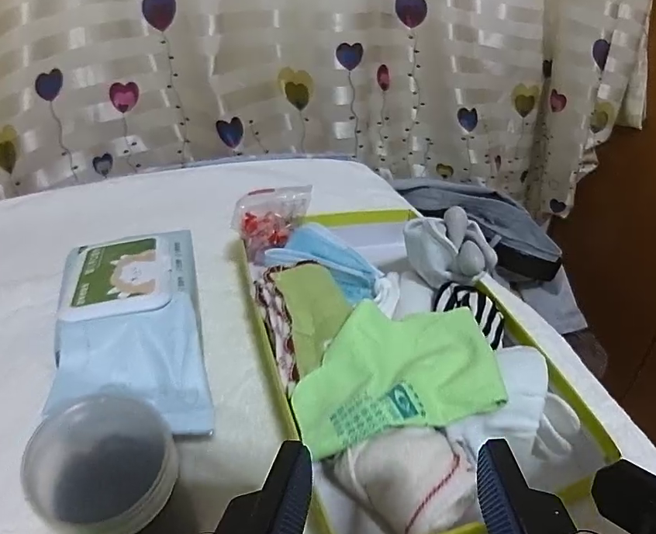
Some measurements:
For this image, determine the depth of the spot at pixel (443, 524). [inches] Number only. 6.6
Estimate the distance from the camera to the spot at pixel (635, 449). [inches] Number only. 9.3
distance from camera to the spot at pixel (412, 140), in inches? Number only. 36.1
quick q: the spot at pixel (374, 72) under 10 in from the cam? nope
